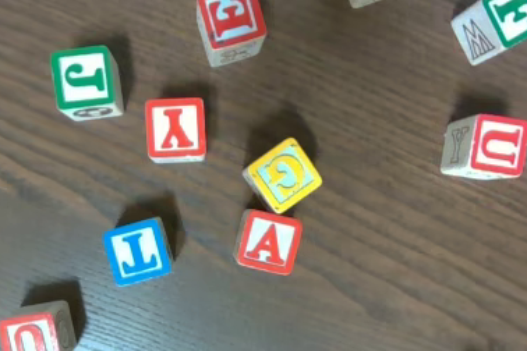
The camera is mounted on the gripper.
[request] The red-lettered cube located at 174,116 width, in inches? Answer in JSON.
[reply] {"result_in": 1.2}
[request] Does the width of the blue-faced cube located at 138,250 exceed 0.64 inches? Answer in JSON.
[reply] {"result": true}
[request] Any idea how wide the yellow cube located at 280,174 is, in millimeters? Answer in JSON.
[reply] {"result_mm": 32}
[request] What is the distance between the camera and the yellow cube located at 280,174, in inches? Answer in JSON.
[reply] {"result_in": 9.4}
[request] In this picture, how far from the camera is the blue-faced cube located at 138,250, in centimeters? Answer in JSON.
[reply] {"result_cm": 23.9}
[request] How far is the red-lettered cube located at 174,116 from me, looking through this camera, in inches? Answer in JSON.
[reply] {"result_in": 9.2}
